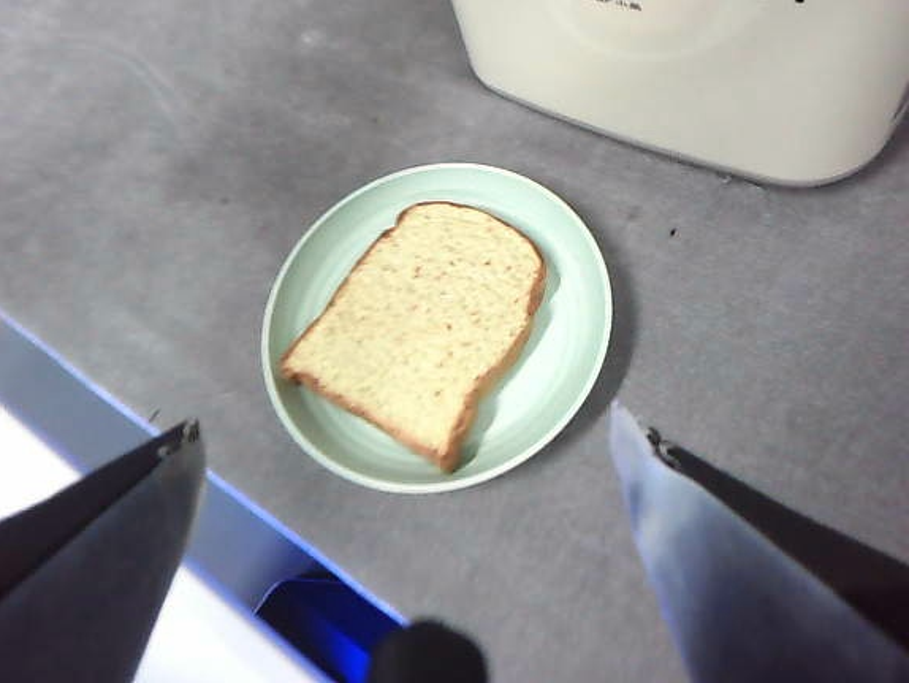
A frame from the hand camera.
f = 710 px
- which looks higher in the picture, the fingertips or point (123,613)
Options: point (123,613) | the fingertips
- the fingertips
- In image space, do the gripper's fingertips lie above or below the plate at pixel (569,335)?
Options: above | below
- below
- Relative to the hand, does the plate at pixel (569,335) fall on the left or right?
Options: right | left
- right
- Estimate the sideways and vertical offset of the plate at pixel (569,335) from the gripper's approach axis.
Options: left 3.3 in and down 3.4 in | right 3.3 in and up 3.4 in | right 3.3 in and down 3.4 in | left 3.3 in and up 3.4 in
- right 3.3 in and down 3.4 in
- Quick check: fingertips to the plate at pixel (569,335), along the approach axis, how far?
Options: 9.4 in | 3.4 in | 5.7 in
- 9.4 in
